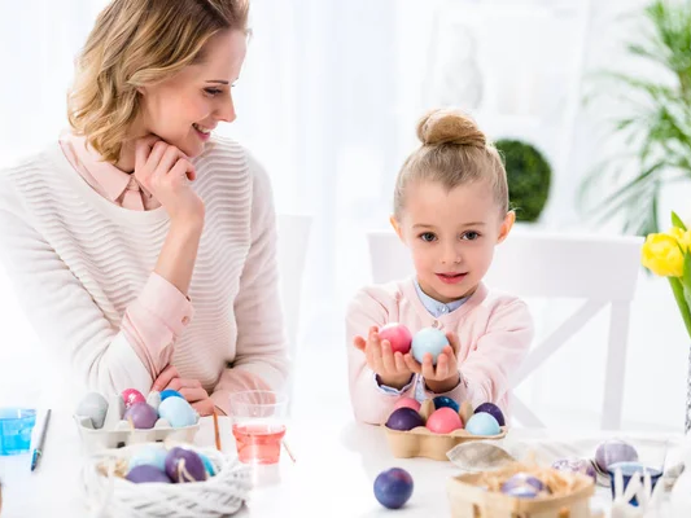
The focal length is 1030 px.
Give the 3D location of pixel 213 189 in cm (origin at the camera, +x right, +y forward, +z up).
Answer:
(-28, 214, 14)

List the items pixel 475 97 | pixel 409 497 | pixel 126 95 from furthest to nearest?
pixel 475 97, pixel 126 95, pixel 409 497

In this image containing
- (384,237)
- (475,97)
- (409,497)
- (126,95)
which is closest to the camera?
(409,497)

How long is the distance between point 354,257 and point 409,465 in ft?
11.4

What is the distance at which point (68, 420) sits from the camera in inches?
67.4

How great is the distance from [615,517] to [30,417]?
86 centimetres

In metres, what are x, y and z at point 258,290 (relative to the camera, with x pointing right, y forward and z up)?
(-0.19, 2.23, -0.07)

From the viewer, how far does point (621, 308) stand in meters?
2.30

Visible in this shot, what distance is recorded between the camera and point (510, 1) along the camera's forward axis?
4944 millimetres

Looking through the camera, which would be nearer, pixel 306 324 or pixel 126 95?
pixel 126 95

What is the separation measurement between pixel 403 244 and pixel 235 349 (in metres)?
0.44

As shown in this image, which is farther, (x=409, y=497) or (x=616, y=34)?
(x=616, y=34)

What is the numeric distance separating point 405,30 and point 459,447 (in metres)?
3.71

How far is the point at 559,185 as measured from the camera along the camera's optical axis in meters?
4.96

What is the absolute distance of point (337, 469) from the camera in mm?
1488

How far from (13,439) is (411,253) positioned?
94 cm

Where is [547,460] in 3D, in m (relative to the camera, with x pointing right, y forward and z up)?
(0.30, 1.53, -0.30)

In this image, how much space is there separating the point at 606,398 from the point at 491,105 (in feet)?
8.71

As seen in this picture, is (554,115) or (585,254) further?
(554,115)

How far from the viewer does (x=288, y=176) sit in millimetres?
4648

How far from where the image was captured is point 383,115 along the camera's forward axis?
488 centimetres

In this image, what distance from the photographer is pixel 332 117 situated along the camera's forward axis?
15.7 feet

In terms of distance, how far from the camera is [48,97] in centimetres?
380
